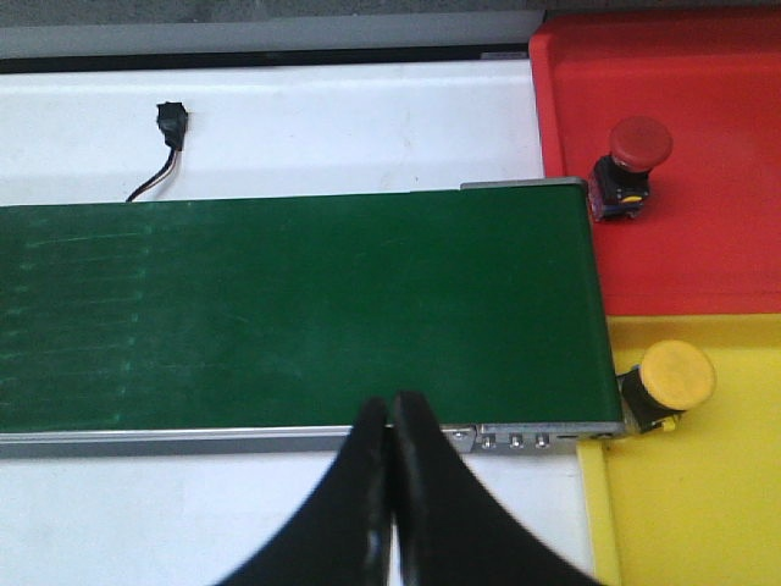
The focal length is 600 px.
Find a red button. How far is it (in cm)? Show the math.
Position in the image: (641, 141)
Endpoints: (641, 116), (641, 170)
Size in the image = 170 - 116 = 54 px
Physical size ≈ 3.5 cm
Depth = focal length × physical size / size in the image = 600 × 3.5 / 54 = 38.9 cm
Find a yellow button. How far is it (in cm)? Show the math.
Position in the image: (676, 371)
Endpoints: (648, 392), (704, 355)
Size in the image = √((704 - 648)² + (392 - 355)²) = 67 px
Physical size ≈ 3.6 cm
Depth = focal length × physical size / size in the image = 600 × 3.6 / 67 = 32.2 cm
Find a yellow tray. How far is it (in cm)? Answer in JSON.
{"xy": [685, 503], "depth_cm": 35.7}
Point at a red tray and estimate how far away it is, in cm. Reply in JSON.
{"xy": [698, 70], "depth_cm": 49.0}
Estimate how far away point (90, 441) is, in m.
0.34
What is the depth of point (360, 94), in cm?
50.4
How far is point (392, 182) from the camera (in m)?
0.47
